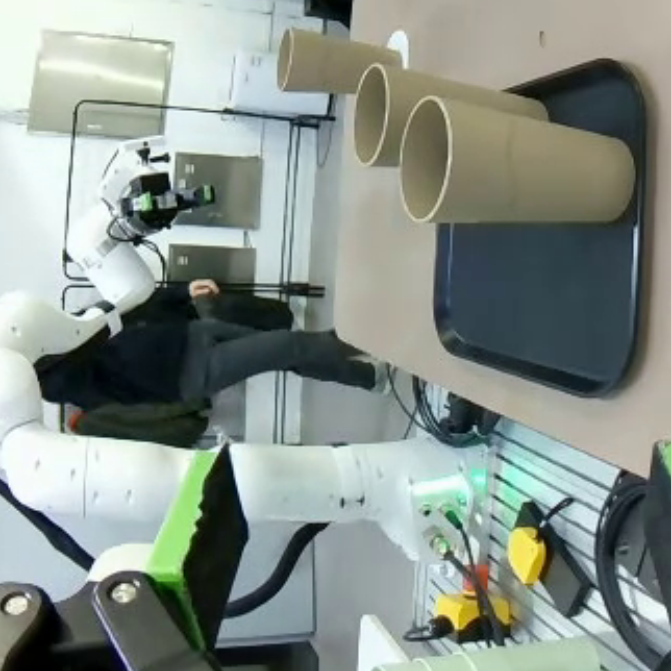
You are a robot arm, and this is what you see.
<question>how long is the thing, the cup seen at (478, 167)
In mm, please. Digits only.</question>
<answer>171</answer>
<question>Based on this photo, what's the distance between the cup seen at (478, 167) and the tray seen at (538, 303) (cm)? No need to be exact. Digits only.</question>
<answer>21</answer>
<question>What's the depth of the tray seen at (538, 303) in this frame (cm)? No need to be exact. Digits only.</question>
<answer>66</answer>
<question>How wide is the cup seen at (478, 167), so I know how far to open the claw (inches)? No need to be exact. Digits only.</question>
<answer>3</answer>
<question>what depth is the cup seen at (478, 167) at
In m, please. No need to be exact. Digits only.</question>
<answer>0.48</answer>
